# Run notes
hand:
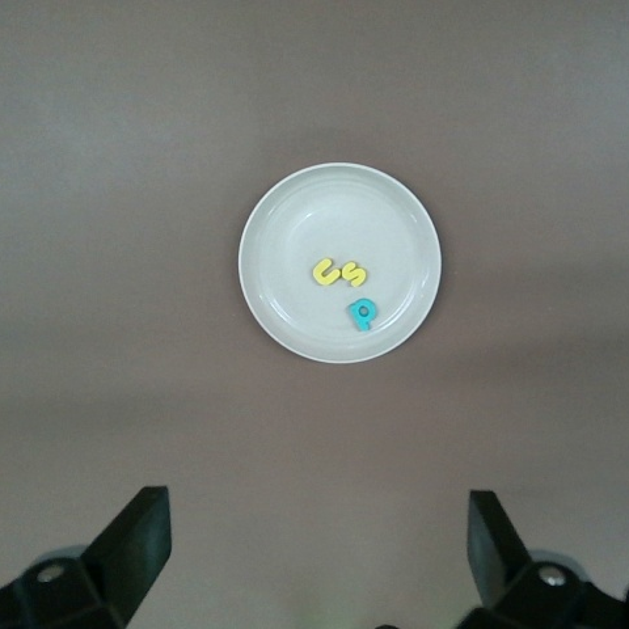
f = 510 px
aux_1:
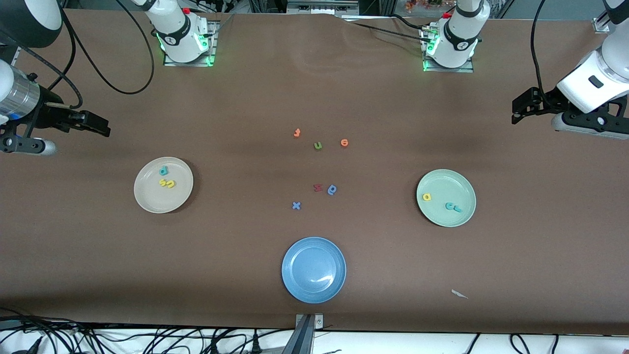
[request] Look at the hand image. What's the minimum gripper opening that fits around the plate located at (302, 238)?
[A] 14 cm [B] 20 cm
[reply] [B] 20 cm
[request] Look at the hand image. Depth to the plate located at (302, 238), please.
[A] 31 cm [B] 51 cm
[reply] [B] 51 cm
